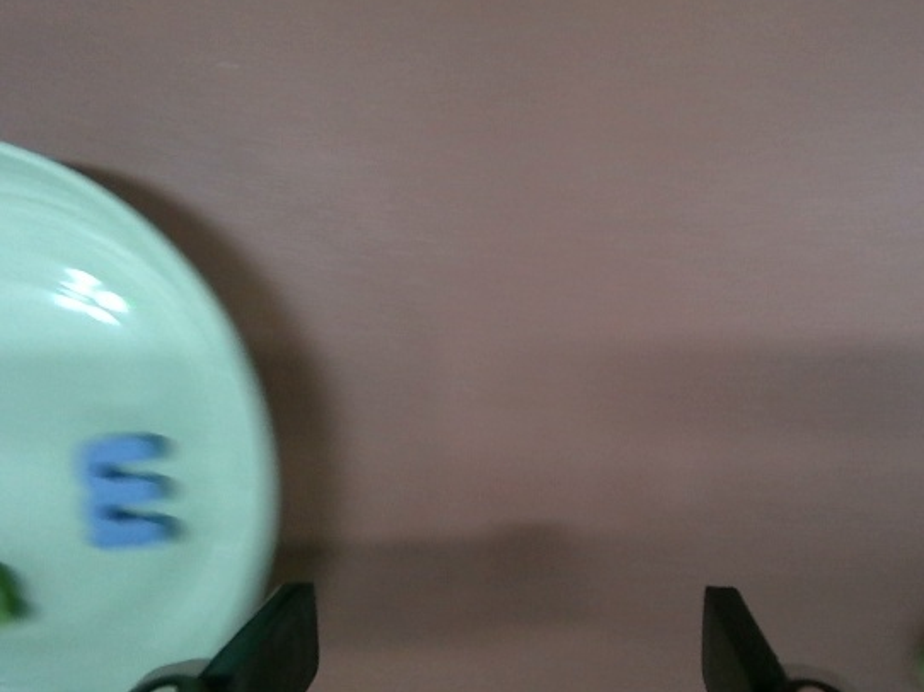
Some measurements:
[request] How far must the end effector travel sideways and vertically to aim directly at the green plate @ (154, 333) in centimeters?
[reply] Left by 11.6 cm, up by 7.1 cm
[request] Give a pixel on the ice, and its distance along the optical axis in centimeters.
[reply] Not found
